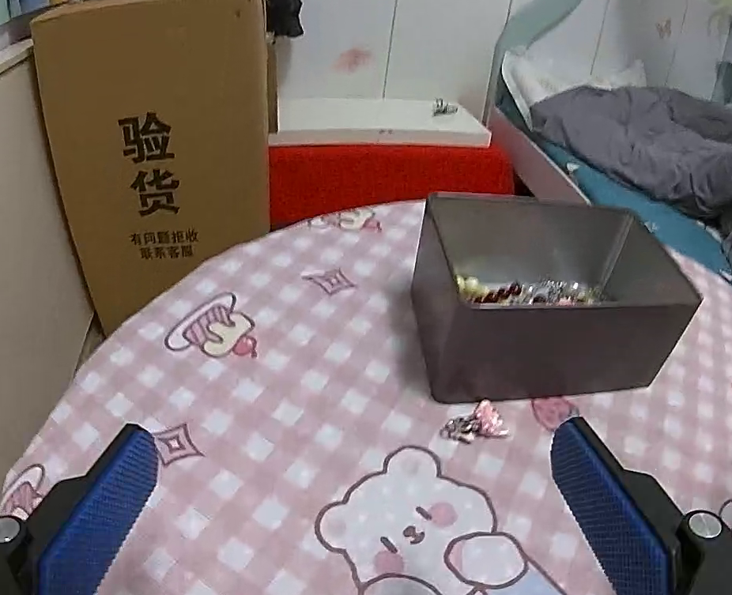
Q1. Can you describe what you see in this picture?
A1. An open grey box with beads and small trinkets inside stands on a pink checked tablecloth with cartoon prints, with a small trinket beside it and a large cardboard carton and a bed in the background.

Q2. Please compute the straight-line distance between the spot at (383, 171) and pixel (63, 274). Measure in cm.
A2. Around 88.0 cm, point to point.

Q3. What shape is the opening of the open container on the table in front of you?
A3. Roughly rectangular

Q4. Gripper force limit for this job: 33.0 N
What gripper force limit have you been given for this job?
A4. 33.0 N

Q5. When you look at this picture and think about how far things are from the camera, which would you say is nearer, the spot at (383, 171) or the spot at (550, 314)?
A5. It looks like the spot at (550, 314) is nearer.

Q6. Judge whether the pink checked cloth at (272, 511) lies more than 50 cm away from the camera. Reply YES or NO.
A6. NO

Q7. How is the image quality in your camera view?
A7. The scene is adequately lit, but the image looks a little soft and grainy.

Q8. Let me know the depth of the grey duvet at (707, 179). Measure in cm.
A8. Somewhere near 96.8 cm.

